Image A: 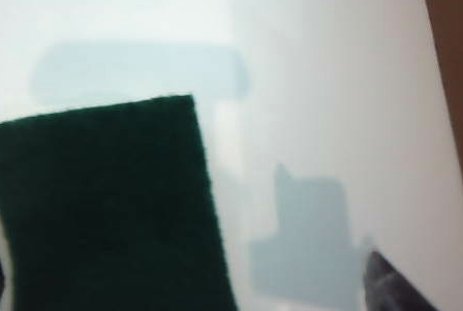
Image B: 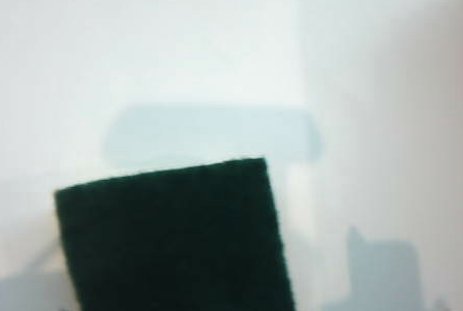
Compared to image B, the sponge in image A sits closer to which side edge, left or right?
Left.
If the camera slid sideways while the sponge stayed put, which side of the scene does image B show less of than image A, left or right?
Right.
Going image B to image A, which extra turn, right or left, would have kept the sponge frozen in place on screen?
Left.
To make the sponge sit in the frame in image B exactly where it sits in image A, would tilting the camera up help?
No.
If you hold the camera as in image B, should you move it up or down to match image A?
Down.
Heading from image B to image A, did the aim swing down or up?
Down.
